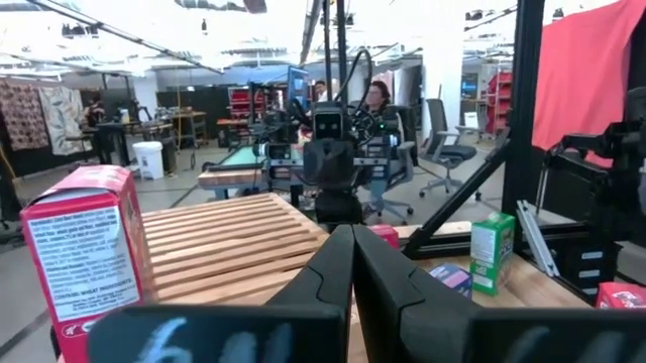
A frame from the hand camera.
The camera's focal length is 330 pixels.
Estimate the distance between the camera and the green cereal box.
A. 13 cm
B. 26 cm
C. 7 cm
D. 51 cm
D
length the green cereal box please
A. 64 cm
B. 29 cm
C. 13 cm
D. 6 cm
C
